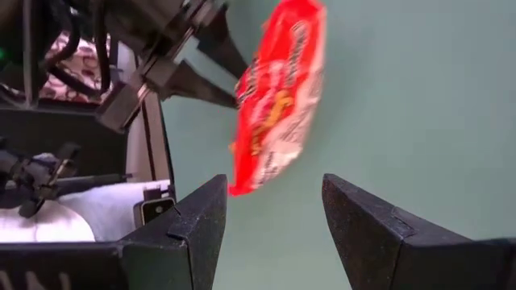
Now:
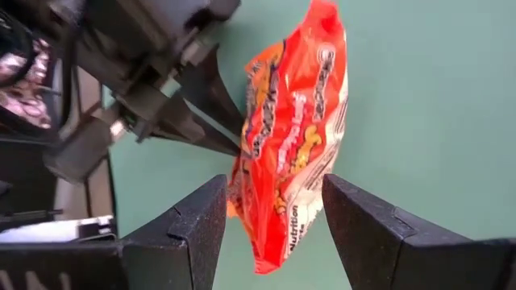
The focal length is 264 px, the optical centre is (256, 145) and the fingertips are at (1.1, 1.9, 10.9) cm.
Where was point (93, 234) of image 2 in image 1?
[156, 198]
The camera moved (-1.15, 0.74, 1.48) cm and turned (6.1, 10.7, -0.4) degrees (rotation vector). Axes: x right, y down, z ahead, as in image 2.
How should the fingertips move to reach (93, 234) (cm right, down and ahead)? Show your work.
Same point in image 1: (156, 198)
Lens distortion: small
Corrected for the turn = (156, 198) rotated by (-6.1, -10.7, 0.4) degrees = (90, 234)
Disparity in x = 90 - 93 = -3 px, too small to triangulate
Estimated depth ≈ 27.9 cm
Right of the camera ≈ -17.4 cm
Down from the camera ≈ 9.6 cm
From the fingertips = (right, down, depth) - fingertips = (-17.4, 9.6, 27.9) - (1.1, 1.9, 10.9) = (-18.5, 7.7, 17.0) cm
Would the fingertips close on that exact spot? no
